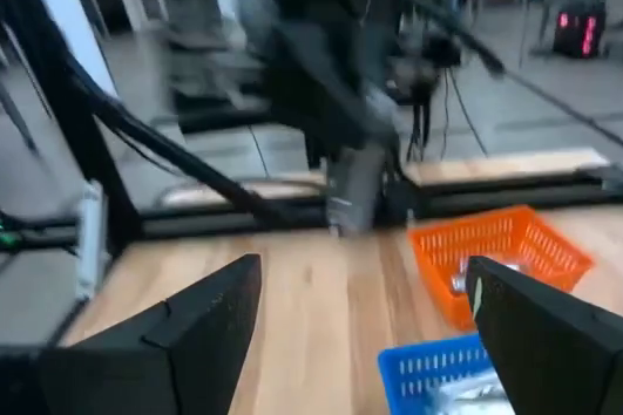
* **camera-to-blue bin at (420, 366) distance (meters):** 0.299
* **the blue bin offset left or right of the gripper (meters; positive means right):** 0.062
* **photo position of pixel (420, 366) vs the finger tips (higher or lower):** lower
